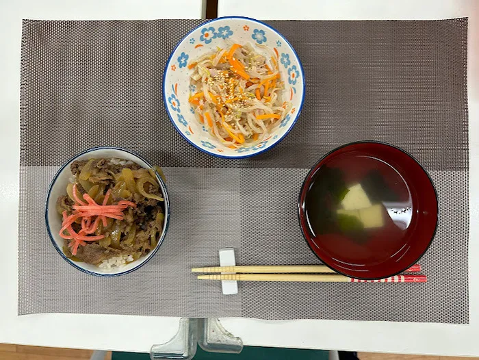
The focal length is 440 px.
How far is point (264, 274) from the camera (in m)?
0.440
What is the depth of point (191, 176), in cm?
45.3
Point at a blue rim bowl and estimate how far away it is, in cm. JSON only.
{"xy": [185, 82], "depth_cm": 42.6}
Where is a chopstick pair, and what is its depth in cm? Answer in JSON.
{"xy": [296, 274], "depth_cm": 43.8}
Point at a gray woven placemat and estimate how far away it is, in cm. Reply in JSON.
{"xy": [251, 189], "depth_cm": 45.0}
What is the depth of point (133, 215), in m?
0.404
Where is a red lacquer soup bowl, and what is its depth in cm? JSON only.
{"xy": [368, 210], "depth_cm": 40.2}
